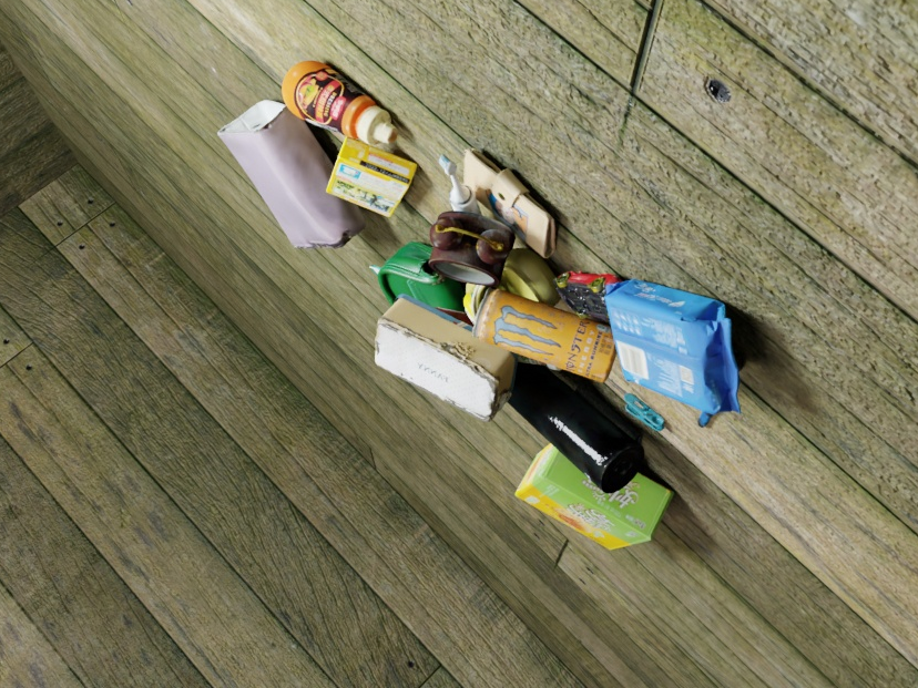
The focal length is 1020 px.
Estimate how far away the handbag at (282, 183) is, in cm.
136.9
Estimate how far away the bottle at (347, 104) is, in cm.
112.8
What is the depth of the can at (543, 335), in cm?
104.2
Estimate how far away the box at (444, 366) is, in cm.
119.3
